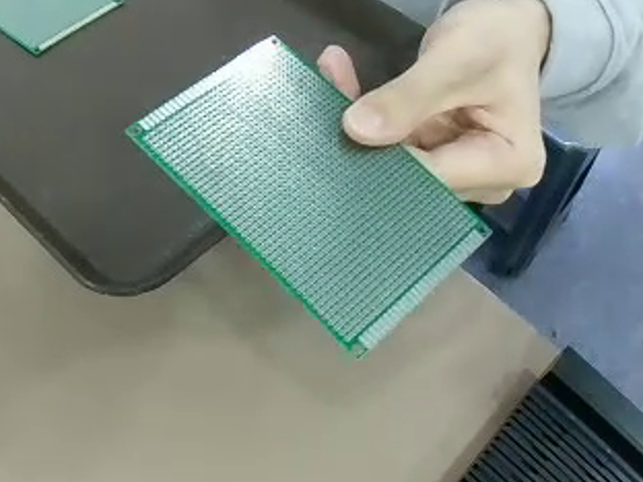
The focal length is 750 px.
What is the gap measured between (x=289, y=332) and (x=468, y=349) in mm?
159

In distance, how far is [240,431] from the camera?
564 mm

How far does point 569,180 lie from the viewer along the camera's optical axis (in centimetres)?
147.9

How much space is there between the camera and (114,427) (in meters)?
0.548

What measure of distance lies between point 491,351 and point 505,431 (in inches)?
3.24

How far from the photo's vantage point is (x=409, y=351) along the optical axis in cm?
62.5

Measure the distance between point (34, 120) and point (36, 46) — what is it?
68 mm

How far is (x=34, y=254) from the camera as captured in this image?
24.17 inches

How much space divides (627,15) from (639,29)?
0.63 inches

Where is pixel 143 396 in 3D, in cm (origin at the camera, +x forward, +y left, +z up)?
(56.5, 14.1, -12.3)

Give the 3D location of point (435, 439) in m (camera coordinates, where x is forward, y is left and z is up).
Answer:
(0.589, -0.097, -0.160)

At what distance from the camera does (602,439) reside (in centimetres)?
58.9

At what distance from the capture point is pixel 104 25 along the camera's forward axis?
1.593 ft

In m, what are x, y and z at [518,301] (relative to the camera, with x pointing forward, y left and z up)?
(1.687, -0.462, -0.132)

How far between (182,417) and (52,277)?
0.170m

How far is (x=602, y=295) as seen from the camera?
1737 mm

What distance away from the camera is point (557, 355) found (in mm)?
606

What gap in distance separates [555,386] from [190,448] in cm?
30.6
